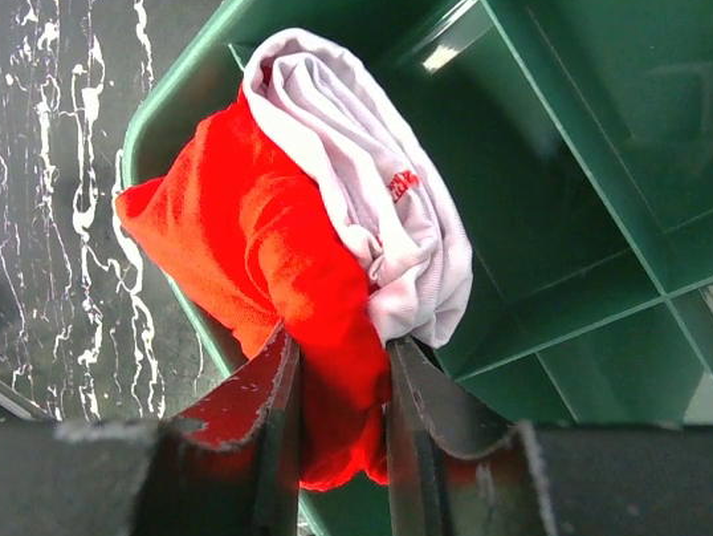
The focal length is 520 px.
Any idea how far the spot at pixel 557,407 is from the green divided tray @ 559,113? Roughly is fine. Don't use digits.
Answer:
five inches
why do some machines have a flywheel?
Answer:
A flywheel stores rotational energy and helps keep the machine's speed steady.
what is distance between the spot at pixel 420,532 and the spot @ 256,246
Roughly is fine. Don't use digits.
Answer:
three inches
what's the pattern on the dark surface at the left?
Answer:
It has irregular white marble-like veins running across it.
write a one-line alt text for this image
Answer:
A gripper holds a red cloth item next to a rolled pale one over a green divided tray.
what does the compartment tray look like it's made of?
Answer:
hard plastic
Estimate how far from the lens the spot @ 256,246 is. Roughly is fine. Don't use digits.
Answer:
five inches
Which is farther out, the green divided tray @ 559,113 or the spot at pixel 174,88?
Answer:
the spot at pixel 174,88
